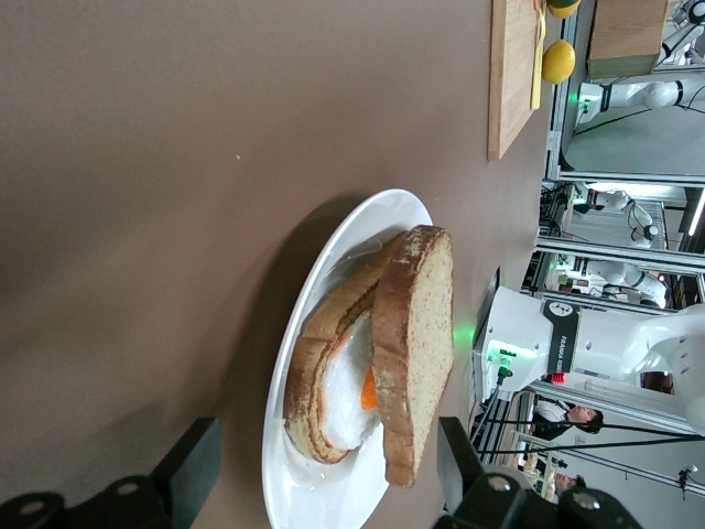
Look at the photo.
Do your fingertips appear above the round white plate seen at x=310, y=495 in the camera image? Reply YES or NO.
YES

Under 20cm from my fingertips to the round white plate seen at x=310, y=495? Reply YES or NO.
YES

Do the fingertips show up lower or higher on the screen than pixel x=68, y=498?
higher

